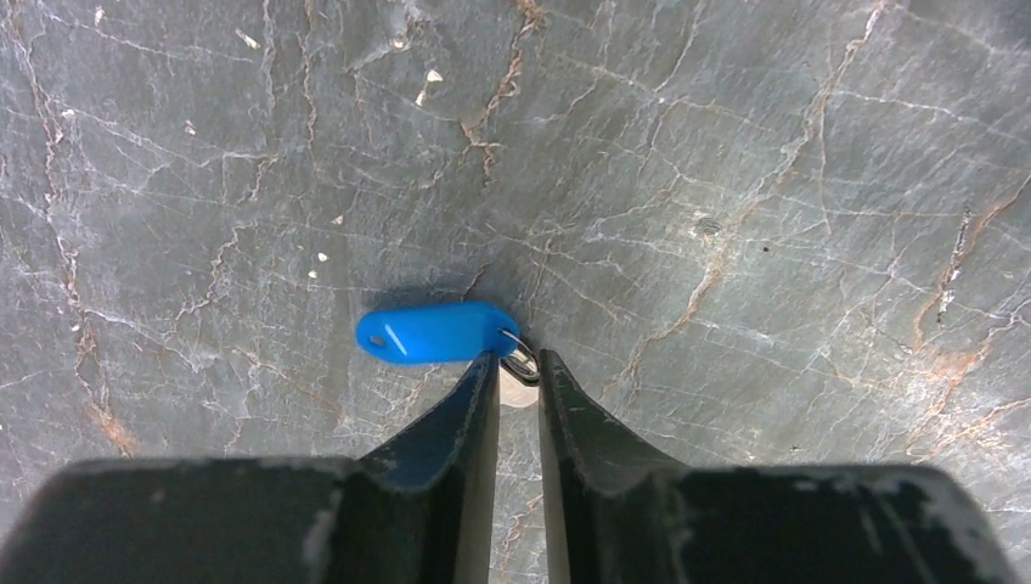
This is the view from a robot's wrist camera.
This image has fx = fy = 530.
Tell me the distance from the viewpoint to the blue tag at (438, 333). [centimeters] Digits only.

14.4

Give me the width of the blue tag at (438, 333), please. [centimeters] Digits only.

1.6

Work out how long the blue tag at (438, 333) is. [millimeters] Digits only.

46

